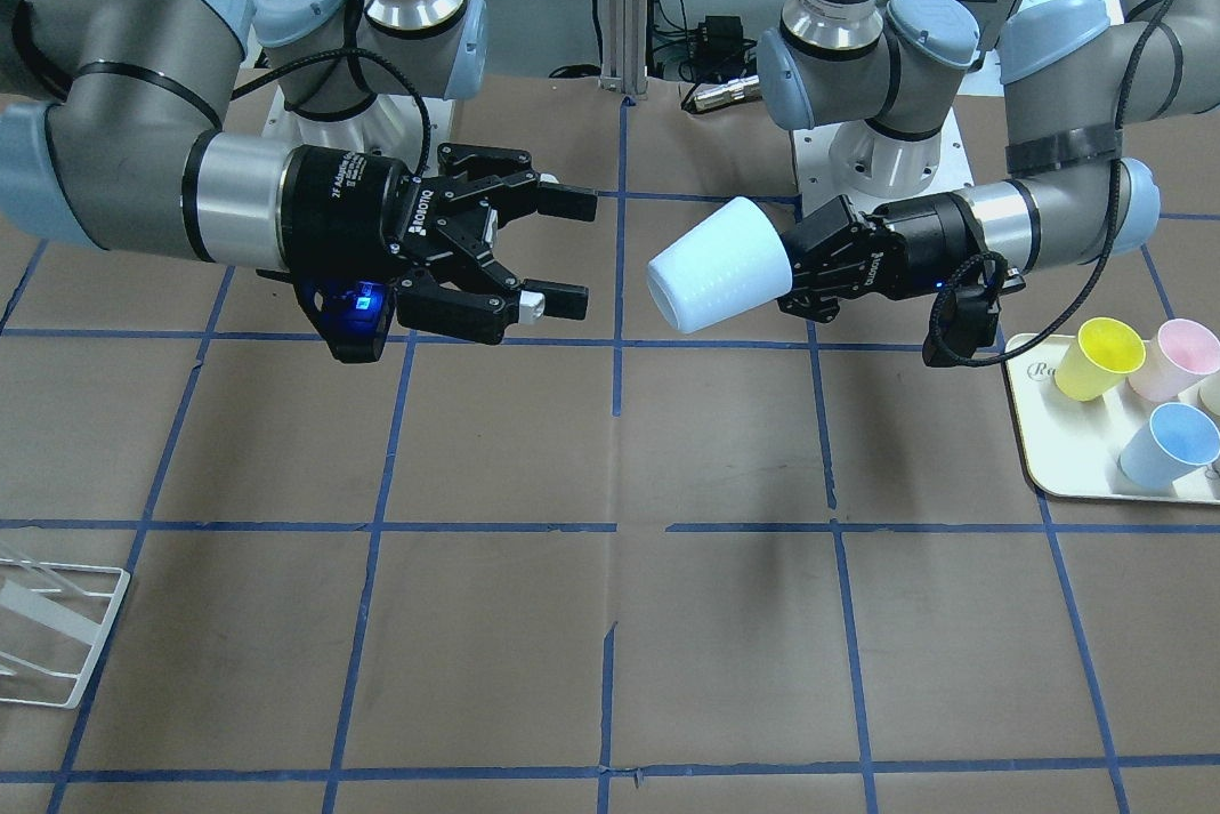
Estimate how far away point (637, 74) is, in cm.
117.4
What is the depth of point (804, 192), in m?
1.091
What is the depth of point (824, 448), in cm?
91.0
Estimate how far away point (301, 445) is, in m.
0.878
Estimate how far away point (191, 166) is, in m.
0.429
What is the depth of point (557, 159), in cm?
112.1
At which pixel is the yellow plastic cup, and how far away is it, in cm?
(1096, 362), 89.9 cm
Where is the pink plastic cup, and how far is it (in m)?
(1182, 352), 0.943 m
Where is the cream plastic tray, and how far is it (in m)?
(1071, 449), 0.916 m
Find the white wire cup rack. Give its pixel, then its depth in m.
(30, 633), 0.766 m
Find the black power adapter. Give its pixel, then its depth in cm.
(717, 46), 226.4 cm
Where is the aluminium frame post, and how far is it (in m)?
(623, 15), 1.092 m
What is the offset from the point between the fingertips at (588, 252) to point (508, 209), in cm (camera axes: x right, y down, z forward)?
-5.3, -3.1, 1.5
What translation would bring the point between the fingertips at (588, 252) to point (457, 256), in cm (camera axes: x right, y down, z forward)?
-7.2, 0.9, -3.7
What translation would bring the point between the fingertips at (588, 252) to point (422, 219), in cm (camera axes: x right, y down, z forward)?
-9.5, -1.4, -2.8
